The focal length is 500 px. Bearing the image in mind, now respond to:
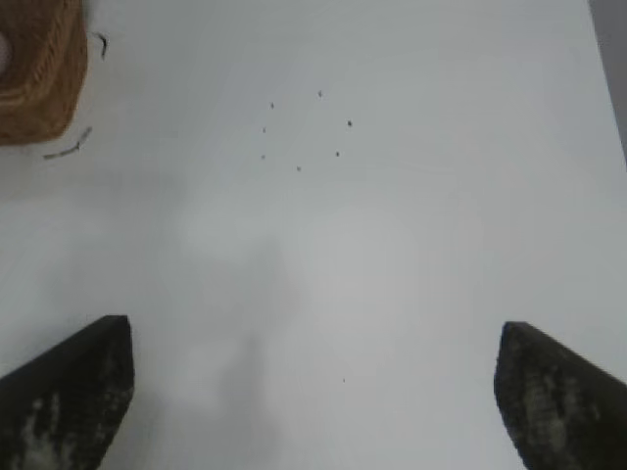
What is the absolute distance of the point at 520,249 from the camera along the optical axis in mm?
357

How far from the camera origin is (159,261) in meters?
0.343

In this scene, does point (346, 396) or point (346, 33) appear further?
point (346, 33)

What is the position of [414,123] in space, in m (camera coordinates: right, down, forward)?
(0.077, -0.079, 0.394)

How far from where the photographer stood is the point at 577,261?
35.6 cm

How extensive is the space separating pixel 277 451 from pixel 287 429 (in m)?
0.013

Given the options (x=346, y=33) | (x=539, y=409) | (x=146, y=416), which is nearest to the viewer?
(x=539, y=409)

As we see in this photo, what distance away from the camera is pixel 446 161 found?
0.382 m

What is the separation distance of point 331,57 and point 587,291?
26.1 cm

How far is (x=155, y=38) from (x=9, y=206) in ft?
0.569

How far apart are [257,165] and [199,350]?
13.8 cm

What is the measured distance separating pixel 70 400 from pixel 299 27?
0.388m

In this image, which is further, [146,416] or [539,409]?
[146,416]

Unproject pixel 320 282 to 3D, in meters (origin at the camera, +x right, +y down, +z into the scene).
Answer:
(0.003, 0.040, 0.341)

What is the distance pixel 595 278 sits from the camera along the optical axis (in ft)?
1.154

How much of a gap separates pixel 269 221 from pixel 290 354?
94 millimetres

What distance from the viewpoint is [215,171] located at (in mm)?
370

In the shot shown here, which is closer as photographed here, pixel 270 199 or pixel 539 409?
pixel 539 409

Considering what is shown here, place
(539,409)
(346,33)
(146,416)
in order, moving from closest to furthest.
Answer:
(539,409), (146,416), (346,33)

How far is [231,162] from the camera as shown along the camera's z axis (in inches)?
14.70

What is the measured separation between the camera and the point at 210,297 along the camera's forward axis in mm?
334

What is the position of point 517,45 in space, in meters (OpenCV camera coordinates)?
(0.170, -0.152, 0.430)

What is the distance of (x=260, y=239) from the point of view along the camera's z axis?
0.351m
